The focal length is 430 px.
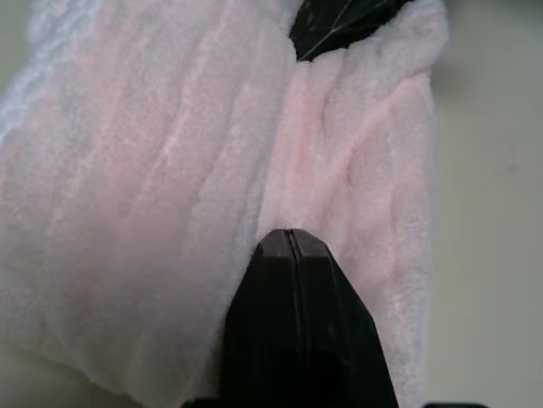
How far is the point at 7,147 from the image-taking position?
5.18 inches

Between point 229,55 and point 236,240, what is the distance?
0.073 meters

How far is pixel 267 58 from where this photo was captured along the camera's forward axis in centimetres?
17.5

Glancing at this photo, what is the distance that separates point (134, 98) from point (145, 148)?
18 mm

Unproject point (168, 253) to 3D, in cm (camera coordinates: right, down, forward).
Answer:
(-3.2, 1.5, 12.9)

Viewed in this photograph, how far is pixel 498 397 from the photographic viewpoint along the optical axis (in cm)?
12.1

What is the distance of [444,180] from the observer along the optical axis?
16.1 centimetres

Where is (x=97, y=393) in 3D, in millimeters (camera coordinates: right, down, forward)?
(-47, 51, 113)

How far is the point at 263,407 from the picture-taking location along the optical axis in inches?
3.16

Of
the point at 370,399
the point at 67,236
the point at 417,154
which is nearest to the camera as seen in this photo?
the point at 370,399

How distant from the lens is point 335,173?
0.175 m

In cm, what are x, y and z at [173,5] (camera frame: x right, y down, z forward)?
(-3.7, -7.5, 15.8)

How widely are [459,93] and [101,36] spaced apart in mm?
148

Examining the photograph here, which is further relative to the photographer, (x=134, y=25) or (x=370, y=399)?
(x=134, y=25)

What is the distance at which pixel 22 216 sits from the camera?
12.8 cm

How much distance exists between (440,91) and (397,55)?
0.025 metres

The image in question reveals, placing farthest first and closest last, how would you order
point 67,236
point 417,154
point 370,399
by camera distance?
point 417,154 → point 67,236 → point 370,399

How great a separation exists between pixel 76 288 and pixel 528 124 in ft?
0.604

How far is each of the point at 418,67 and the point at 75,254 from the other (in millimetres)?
161

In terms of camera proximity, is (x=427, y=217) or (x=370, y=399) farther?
(x=427, y=217)

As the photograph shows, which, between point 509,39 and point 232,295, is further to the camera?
point 509,39

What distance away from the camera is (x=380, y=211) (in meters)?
0.167

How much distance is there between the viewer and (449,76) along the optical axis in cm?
19.4
